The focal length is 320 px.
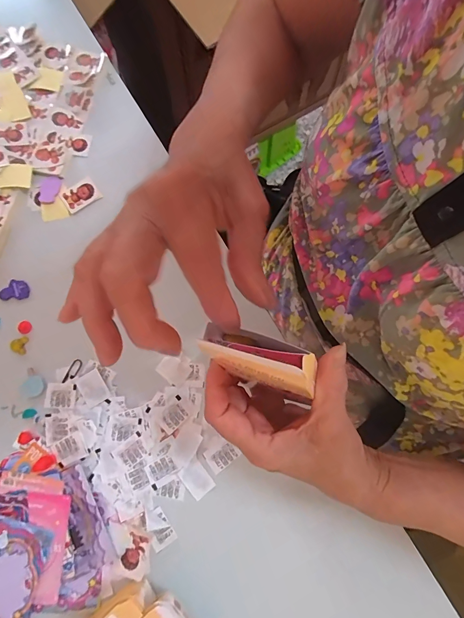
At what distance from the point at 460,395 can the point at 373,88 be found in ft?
0.66

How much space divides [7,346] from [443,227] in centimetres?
38.8

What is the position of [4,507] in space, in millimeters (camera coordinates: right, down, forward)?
(-206, 180, 292)

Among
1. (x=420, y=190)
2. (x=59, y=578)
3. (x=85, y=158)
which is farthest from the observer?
(x=85, y=158)

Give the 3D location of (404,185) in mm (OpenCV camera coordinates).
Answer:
(102, -73, 192)

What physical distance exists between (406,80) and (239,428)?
0.23m

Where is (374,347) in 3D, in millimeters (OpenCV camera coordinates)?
(111, 30, 253)

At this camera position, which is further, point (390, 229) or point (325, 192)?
point (325, 192)

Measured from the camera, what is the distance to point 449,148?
0.16m

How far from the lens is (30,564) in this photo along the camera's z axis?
11.00 inches

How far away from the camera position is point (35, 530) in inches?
11.28

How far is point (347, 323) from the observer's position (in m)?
0.25

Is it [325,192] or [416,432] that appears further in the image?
[416,432]

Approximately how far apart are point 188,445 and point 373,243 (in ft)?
0.79

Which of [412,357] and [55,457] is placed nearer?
[412,357]

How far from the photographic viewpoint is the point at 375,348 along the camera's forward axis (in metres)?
0.25

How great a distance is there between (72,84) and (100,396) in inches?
14.83

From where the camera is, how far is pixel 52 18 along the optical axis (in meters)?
0.98

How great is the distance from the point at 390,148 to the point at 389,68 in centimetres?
4.1

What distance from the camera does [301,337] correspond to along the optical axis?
1.006ft

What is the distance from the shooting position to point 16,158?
1.215 ft

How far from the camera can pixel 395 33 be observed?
0.576 ft

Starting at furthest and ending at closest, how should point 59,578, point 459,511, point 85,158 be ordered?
point 85,158, point 59,578, point 459,511
